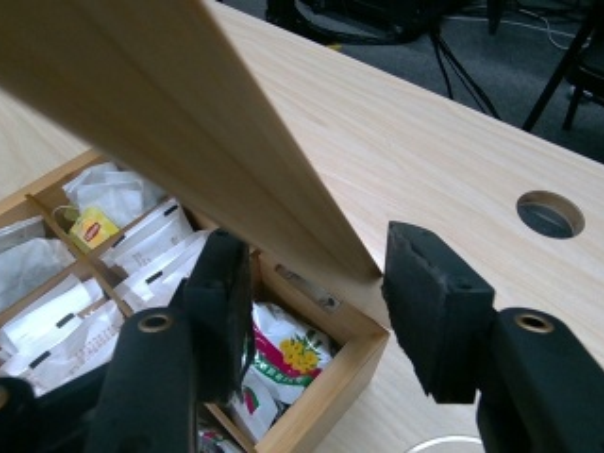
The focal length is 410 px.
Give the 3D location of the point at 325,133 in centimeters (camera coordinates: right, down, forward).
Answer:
(2.2, -9.0, 39.7)

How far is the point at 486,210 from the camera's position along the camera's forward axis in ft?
1.11

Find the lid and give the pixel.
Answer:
(167,85)

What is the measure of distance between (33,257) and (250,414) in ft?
0.52

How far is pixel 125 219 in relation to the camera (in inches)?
10.04

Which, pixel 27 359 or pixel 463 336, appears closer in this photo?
pixel 463 336

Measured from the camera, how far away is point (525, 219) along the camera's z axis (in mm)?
337

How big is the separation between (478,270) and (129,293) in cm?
23.8

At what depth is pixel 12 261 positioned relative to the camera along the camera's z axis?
223 millimetres

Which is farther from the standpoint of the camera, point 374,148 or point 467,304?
point 374,148

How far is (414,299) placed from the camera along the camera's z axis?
0.276ft

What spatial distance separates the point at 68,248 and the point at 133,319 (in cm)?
19.8

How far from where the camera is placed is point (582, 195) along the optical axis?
34.8cm

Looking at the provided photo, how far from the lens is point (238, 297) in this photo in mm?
79

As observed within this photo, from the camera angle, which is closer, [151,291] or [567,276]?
[151,291]

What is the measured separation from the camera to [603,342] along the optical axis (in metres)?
0.27

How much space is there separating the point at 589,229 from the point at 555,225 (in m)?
0.02

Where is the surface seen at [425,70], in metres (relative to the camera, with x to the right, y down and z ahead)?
(0.462, -0.586, 1.560)
